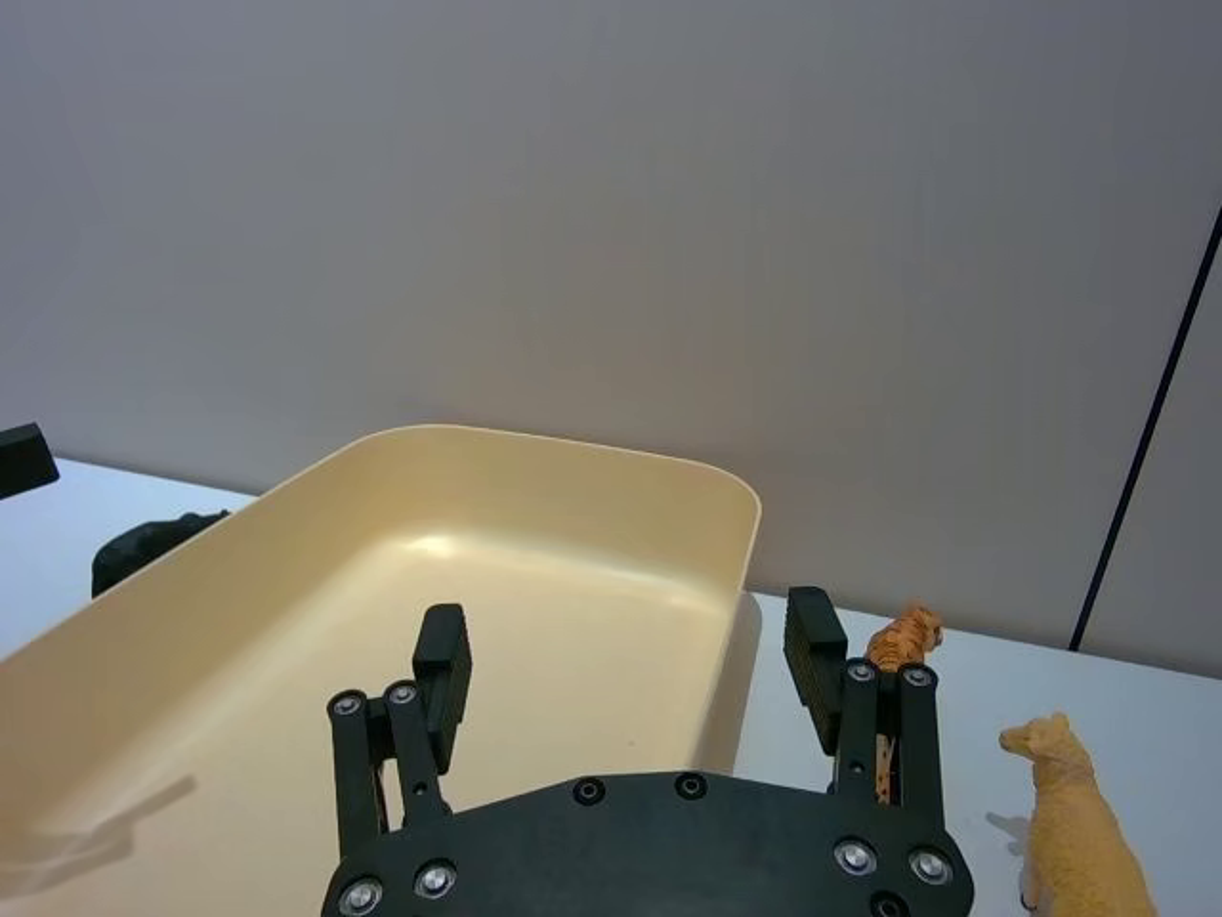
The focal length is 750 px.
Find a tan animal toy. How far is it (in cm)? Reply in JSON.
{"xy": [1074, 831], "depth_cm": 24.2}
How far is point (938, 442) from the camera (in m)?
0.404
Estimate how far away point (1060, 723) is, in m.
0.279
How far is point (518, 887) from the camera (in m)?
0.101
